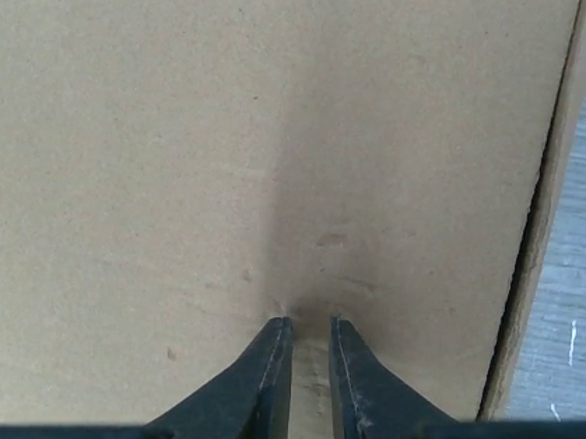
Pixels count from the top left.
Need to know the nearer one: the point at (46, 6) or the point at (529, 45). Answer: point at (529, 45)
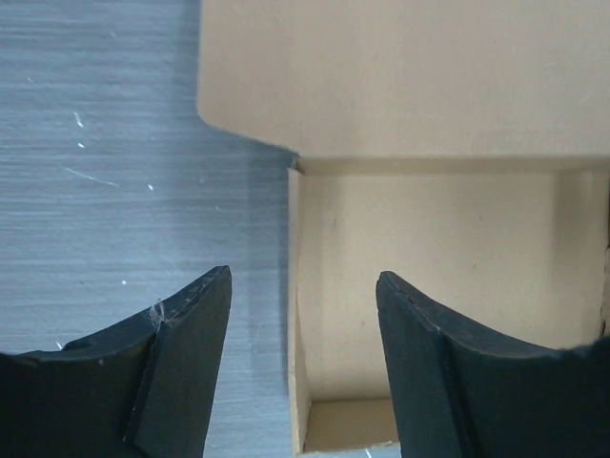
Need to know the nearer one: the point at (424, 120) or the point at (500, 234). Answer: point at (424, 120)
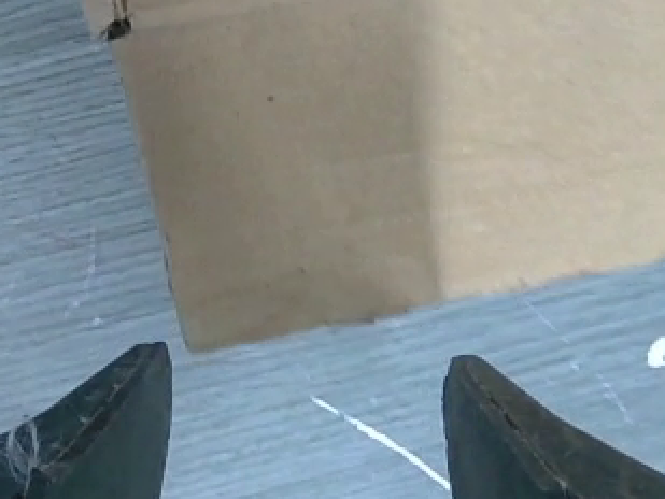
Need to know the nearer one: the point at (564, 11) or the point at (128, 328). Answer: point at (564, 11)
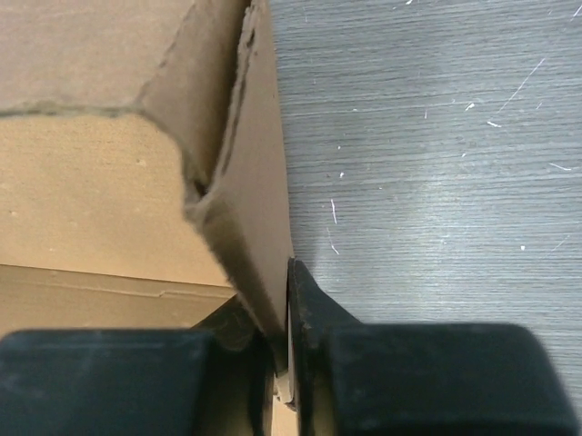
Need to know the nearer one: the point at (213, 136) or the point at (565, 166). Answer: point at (213, 136)
